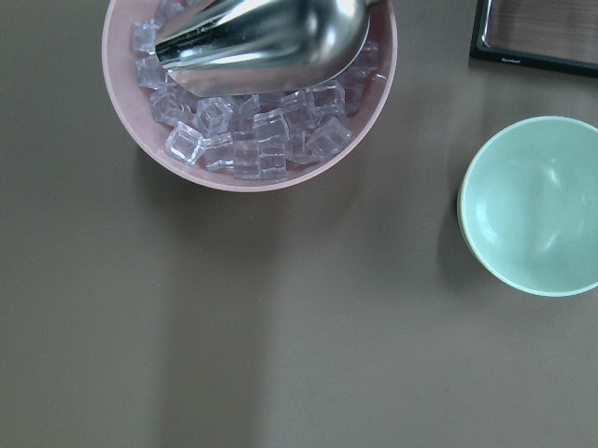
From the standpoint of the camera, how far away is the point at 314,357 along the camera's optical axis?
37.7cm

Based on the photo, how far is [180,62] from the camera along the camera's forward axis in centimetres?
30.4

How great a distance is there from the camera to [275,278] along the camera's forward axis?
1.248 feet

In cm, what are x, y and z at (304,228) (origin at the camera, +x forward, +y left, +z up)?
(38.2, -0.3, -0.5)

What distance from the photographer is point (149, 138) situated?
310mm

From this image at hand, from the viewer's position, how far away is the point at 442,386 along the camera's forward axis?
1.224 feet

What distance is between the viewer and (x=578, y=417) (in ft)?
1.211

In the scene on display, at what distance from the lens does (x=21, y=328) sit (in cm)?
38.4

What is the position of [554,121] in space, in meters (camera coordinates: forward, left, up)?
(0.326, -0.192, 0.076)

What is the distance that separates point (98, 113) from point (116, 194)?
7.6 cm

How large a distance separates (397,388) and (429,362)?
0.117 ft

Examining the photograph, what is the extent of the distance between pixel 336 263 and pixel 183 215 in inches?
5.62

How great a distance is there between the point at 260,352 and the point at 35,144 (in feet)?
0.905

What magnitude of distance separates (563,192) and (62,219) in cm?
43.9

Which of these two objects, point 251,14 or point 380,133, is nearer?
point 251,14

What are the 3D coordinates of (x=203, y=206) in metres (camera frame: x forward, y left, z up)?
(0.385, 0.086, 0.014)

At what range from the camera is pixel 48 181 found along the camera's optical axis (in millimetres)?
389

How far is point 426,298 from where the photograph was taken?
37.7cm

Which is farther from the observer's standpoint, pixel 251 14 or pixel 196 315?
pixel 196 315

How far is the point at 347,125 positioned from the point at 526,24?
0.202m

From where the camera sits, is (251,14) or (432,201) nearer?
(251,14)
